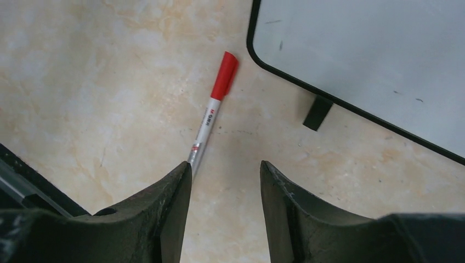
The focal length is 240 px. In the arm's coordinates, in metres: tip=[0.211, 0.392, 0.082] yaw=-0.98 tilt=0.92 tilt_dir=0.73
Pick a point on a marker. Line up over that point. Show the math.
Marker: pixel (205, 132)
Where the gripper would land: (241, 158)
Gap right in the picture ≈ -0.030 m
Gap up in the picture ≈ 0.023 m
Picture right, in the arm's axes = (cos(yaw), sin(yaw)) = (cos(-0.98), sin(-0.98)) = (0.557, -0.830)
Picture up, in the arm's axes = (-sin(yaw), cos(yaw)) = (0.830, 0.557)
Move = gap right · picture right + gap up · picture up = -0.030 · (0.557, -0.830) + 0.023 · (0.830, 0.557) = (0.002, 0.038) m
Target = tip + move = (0.211, 0.392) + (0.002, 0.038) = (0.213, 0.430) m
Length of the move = √(0.002² + 0.038²) = 0.038 m
Lined up before moving (within 0.02 m)? 0.038 ≥ 0.02, so no
